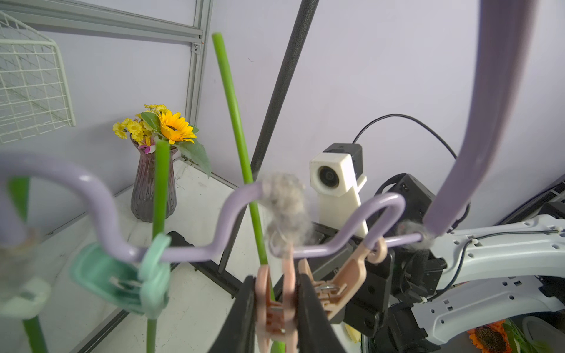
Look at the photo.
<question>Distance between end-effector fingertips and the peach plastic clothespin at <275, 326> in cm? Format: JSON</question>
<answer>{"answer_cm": 1.5}</answer>
